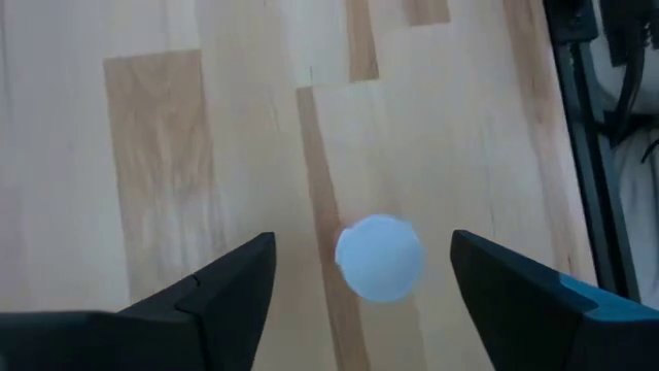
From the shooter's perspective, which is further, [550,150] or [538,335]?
[550,150]

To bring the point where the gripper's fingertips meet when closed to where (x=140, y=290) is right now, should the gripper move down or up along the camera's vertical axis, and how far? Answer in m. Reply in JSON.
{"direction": "down", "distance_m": 0.028}

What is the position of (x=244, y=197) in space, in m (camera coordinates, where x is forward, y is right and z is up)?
(0.161, -0.043, -0.004)

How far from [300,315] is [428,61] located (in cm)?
14.4

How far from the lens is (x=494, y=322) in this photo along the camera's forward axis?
82mm

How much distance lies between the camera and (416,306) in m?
0.165

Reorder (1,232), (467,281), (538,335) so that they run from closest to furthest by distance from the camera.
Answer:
(538,335) < (467,281) < (1,232)

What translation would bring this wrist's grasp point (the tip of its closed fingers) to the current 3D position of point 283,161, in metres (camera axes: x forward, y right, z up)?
(0.054, -0.034, 0.032)

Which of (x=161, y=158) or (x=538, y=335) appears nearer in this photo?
(x=538, y=335)

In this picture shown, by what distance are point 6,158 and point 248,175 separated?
111 mm

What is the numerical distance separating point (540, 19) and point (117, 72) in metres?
0.221

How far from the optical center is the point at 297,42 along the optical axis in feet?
0.551

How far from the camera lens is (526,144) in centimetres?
17.5

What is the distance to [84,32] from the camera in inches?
6.29

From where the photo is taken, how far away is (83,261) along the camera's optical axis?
0.504ft

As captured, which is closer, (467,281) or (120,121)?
(467,281)

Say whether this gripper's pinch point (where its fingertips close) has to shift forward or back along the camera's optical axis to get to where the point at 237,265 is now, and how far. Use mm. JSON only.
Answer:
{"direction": "back", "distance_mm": 30}

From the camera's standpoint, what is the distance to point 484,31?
176 mm

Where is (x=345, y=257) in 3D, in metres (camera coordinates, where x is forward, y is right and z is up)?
(0.104, 0.004, -0.021)

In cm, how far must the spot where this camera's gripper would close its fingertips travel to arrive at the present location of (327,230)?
5.5

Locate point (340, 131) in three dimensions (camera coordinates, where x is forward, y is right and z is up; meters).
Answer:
(0.167, 0.004, 0.029)

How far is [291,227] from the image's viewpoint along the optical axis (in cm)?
16.2

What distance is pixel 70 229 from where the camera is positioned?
0.154m

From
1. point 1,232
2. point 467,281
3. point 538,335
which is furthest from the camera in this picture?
point 1,232

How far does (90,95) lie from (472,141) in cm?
19.0

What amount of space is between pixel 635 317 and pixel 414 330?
0.121 meters

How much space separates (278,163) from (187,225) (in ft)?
0.171
